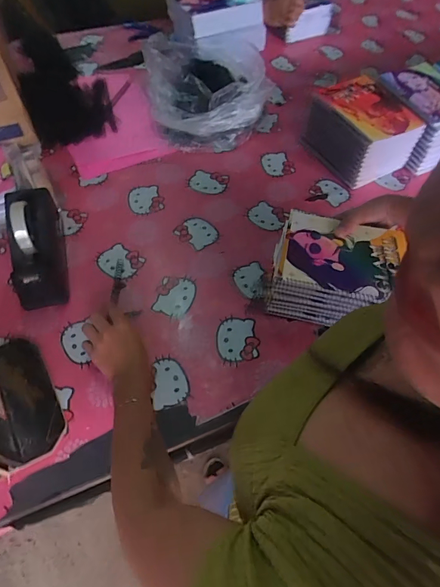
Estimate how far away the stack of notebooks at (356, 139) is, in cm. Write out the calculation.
Endpoints: (317, 91), (403, 167)
Actual size: about 26.6 cm
Size in the image = sqrt((403 - 317)^2 + (167 - 91)^2) = 115 px
Focal length: about 380 px
Depth = focal length * actual size / size in the image = 380 * 26.6 / 115 = 87.9 cm
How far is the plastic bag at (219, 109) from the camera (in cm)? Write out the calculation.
Endpoints: (147, 89), (272, 89)
Actual size: about 30.6 cm
Size in the image = 272 - 147 = 125 px
Depth = focal length * actual size / size in the image = 380 * 30.6 / 125 = 93.0 cm
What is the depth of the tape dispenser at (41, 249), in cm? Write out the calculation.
Endpoints: (31, 188), (42, 308)
Actual size: about 21.0 cm
Size in the image = sqrt((42 - 31)^2 + (308 - 188)^2) = 121 px
Depth = focal length * actual size / size in the image = 380 * 21.0 / 121 = 66.0 cm
